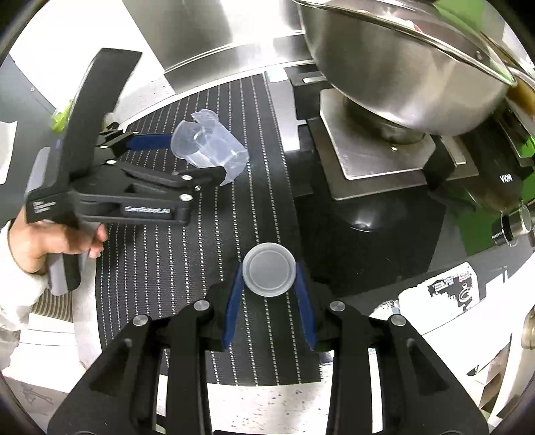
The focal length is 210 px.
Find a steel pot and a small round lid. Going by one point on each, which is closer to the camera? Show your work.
Steel pot: pixel (413, 73), depth ≈ 7.5 cm
Small round lid: pixel (268, 265), depth ≈ 12.1 cm
Depths: 7.5 < 12.1
Answer: steel pot
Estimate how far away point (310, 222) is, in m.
0.191
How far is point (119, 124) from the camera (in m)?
0.357
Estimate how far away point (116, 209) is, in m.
0.102
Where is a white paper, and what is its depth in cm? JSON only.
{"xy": [430, 315], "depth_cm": 13.2}
